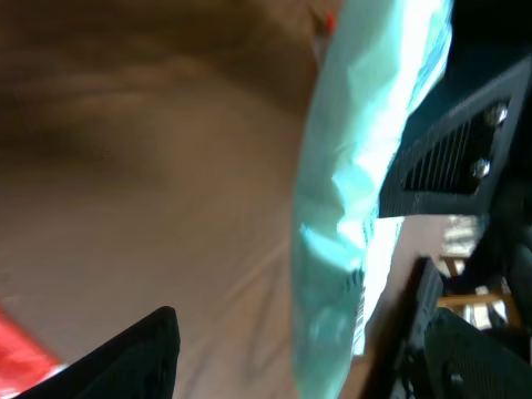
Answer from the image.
- Must the end effector translate rightward to align with the pale green packet?
- Yes.
- How far should the end effector advance along its axis to be level with the pale green packet?
- Roughly 0.3 in.
- Before grasping, in my camera's picture, do I need to go up or down to point straight at the pale green packet?
- Up.
